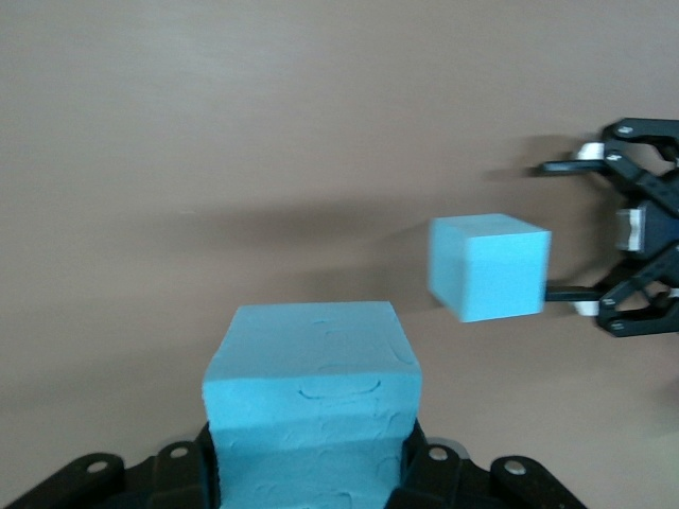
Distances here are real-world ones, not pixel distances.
So how far is pixel <110, 103> from pixel <53, 313>? 14.9 cm
So how far is pixel <553, 261> from pixel <353, 410>? 29.5 cm
So how far is pixel <375, 364> from pixel <132, 386>? 26.1 cm
What distance separates pixel <53, 313> from the camera? 28.2 cm
Which has the lower depth value, pixel <353, 410> or pixel <110, 103>? pixel <353, 410>
Of the two, pixel <553, 261> and pixel <375, 364>, which one is farther back? pixel <553, 261>
Which of pixel <340, 417> and pixel <132, 386> is at the greater distance from the camera? pixel <132, 386>
